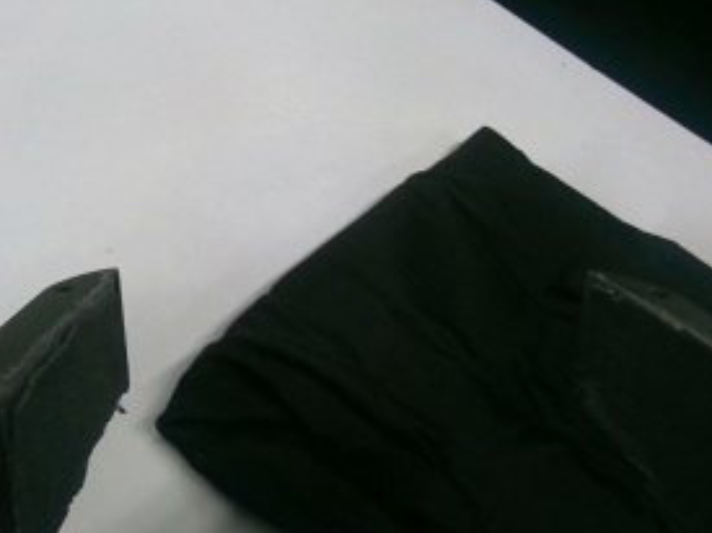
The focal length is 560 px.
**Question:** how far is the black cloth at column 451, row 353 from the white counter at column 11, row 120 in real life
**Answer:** 16.8 cm

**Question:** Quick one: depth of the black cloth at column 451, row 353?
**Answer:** 18.1 cm

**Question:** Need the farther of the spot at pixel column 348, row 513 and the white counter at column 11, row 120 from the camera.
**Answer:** the white counter at column 11, row 120

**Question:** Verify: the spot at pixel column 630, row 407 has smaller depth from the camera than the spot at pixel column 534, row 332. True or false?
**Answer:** true

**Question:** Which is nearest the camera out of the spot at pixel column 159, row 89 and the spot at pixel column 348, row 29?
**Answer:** the spot at pixel column 159, row 89

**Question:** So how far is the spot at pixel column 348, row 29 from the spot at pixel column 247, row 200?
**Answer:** 17.0 cm

